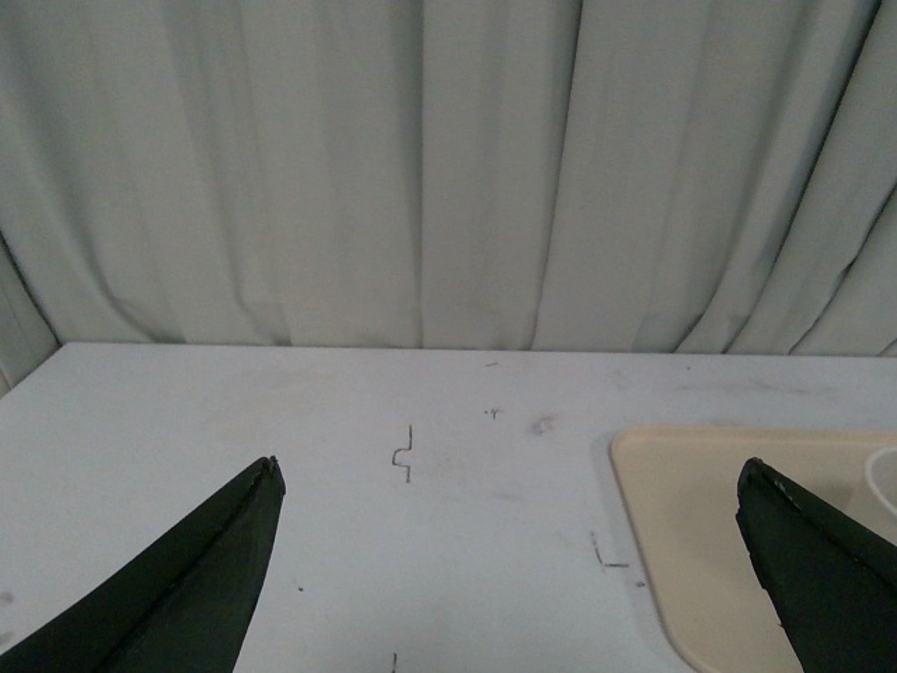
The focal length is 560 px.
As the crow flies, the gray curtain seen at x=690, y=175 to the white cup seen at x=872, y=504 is 29.1 cm.
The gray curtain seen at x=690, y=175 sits 48.9 cm from the camera.
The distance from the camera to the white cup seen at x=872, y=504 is 34.0 cm.
